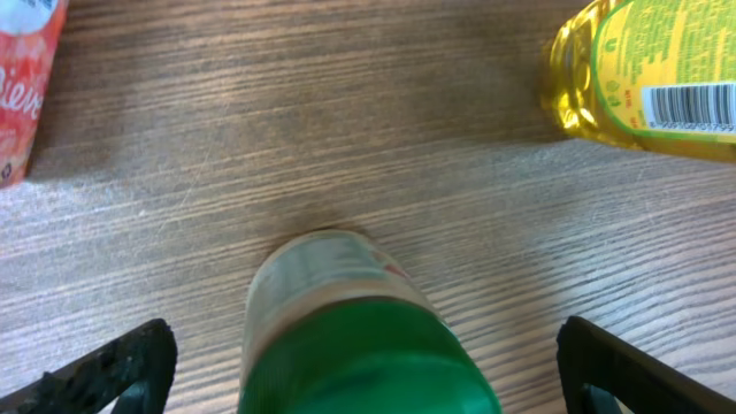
Operator: In this picture, how far from the camera is the red packet at (23,79)?
Robot: approx. 0.102 m
Operator: Is the spot at pixel (93,78) less than 0.3 m out from the lens? Write 1 for yes and 0 for no.
Robot: 1
Operator: the camera and the jar at (368,338) less than 0.06 m apart? Write 1 for yes and 0 for no.
Robot: 0
Operator: How far is the spot at pixel (352,29) from me, looking through this camera?
Robot: approx. 0.140 m
Operator: camera to the spot at pixel (496,322) distance pls
Robot: approx. 0.195 m
